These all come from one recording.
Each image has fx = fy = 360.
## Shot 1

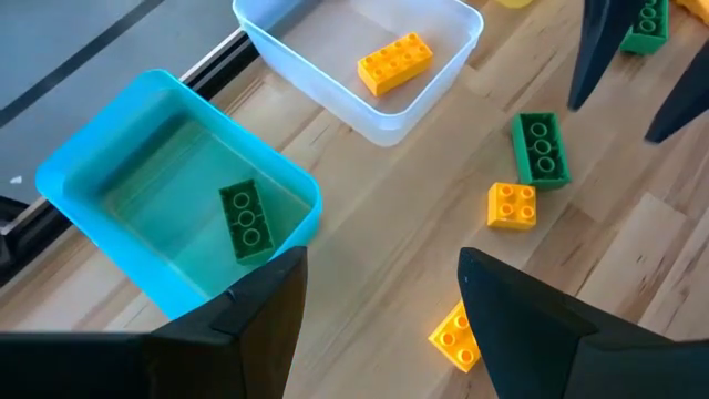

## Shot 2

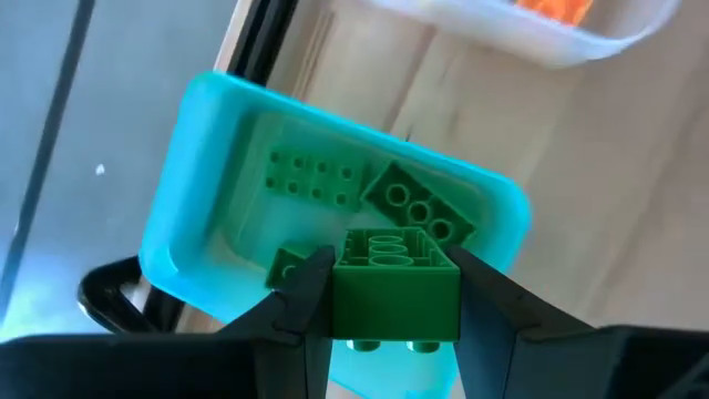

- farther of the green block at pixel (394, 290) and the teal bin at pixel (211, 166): The teal bin.
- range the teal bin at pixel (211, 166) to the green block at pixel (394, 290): 7 inches.
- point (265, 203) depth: 10 inches.
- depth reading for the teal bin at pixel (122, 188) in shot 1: 13 inches.
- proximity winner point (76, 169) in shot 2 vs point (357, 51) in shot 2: Point (357, 51) in shot 2.
